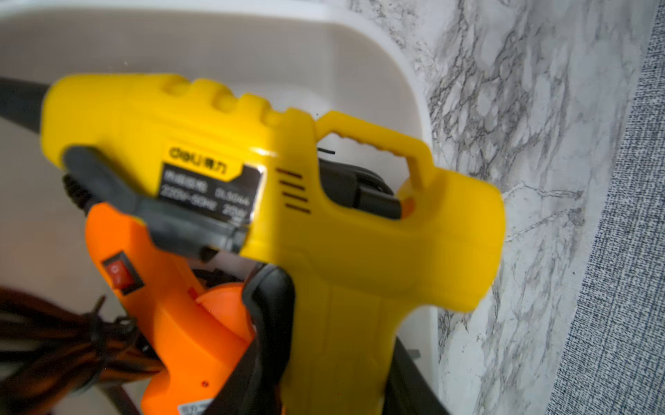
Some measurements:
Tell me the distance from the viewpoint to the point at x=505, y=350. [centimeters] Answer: In this image, the depth of the point at x=505, y=350 is roughly 30.5cm.
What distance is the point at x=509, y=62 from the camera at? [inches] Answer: The point at x=509, y=62 is at a depth of 9.1in.
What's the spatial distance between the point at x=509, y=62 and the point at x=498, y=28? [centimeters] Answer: Measured in 3D, the distance from the point at x=509, y=62 to the point at x=498, y=28 is 3.3cm.
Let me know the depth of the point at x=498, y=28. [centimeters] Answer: In this image, the depth of the point at x=498, y=28 is roughly 21.7cm.
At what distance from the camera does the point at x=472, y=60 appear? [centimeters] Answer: The point at x=472, y=60 has a depth from the camera of 20.8cm.
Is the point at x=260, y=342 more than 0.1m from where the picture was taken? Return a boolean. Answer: false
